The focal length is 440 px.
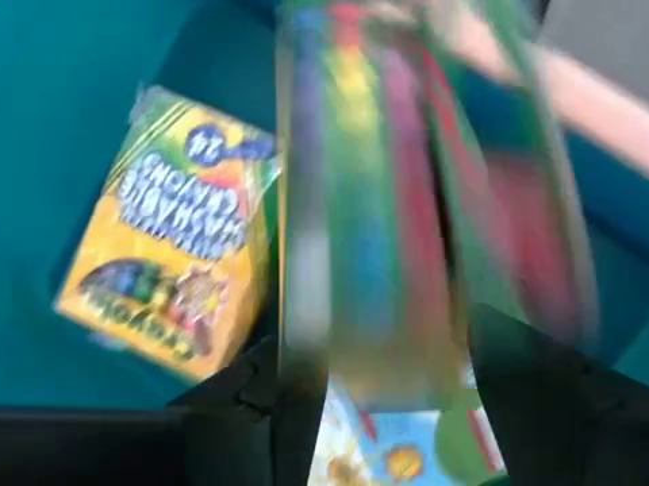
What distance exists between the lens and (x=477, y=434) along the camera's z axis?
0.160m

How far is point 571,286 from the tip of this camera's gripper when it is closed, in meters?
0.099

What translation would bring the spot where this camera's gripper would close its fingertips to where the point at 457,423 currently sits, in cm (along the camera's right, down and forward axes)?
(3.1, 4.9, 5.3)

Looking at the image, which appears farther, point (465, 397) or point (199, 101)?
point (199, 101)

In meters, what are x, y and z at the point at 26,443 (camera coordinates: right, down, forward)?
(-0.024, 0.016, 0.037)

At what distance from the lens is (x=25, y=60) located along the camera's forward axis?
0.520 feet

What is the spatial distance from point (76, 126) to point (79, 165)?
0.065ft

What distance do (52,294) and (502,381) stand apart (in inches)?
8.72

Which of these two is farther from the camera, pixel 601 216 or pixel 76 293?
pixel 76 293

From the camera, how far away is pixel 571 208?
0.159 meters

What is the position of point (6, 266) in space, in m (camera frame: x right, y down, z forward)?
(-0.137, 0.010, 0.200)

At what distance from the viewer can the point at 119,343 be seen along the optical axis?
0.597 ft

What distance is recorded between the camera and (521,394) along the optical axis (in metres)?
0.075

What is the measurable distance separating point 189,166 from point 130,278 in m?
0.051

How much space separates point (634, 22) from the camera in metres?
0.169

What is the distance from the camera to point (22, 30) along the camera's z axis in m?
0.152

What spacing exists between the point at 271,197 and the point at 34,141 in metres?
0.094

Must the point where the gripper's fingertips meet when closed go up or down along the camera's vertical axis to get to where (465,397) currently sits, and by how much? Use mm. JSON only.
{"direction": "down", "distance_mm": 38}

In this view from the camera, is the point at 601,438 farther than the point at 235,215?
No

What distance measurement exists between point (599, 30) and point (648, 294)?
109mm

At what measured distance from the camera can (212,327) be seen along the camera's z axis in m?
0.173

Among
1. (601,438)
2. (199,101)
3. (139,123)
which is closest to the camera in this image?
(601,438)

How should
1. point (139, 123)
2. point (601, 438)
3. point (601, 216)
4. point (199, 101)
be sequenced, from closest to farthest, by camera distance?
point (601, 438) < point (601, 216) < point (139, 123) < point (199, 101)

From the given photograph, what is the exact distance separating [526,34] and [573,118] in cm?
4.0

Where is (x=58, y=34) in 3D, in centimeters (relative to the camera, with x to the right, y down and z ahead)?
(-9.3, -7.4, 16.2)

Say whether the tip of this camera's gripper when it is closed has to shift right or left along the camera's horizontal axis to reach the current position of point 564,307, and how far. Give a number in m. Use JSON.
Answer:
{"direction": "right", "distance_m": 0.076}

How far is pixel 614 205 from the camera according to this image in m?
0.143
